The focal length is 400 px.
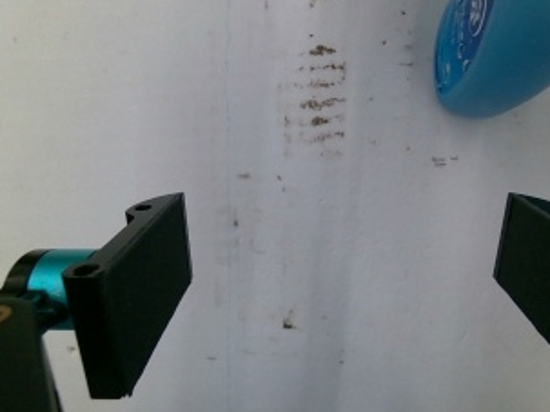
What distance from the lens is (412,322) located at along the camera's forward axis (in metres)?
0.25

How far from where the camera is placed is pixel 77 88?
0.28 meters

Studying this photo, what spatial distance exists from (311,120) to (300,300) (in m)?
0.12

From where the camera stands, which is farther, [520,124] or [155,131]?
[155,131]

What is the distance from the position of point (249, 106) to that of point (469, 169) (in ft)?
0.48

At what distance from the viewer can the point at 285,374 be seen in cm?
26.3

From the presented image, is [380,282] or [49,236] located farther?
[49,236]

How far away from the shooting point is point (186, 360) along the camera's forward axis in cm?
27.5

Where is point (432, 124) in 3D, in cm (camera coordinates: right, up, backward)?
(10.0, 5.2, -24.1)

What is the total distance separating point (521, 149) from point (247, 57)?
0.18 m

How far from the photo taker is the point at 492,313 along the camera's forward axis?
239mm

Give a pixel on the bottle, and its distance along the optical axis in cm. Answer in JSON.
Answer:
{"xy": [514, 51], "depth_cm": 14.7}

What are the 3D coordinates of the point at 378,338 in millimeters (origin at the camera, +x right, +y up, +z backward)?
(68, -86, -252)

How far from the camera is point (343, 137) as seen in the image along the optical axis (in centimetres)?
25.0

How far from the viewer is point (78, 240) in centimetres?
28.5

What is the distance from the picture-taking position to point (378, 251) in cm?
25.0

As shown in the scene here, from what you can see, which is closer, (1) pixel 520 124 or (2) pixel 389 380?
(1) pixel 520 124

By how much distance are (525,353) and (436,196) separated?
115mm
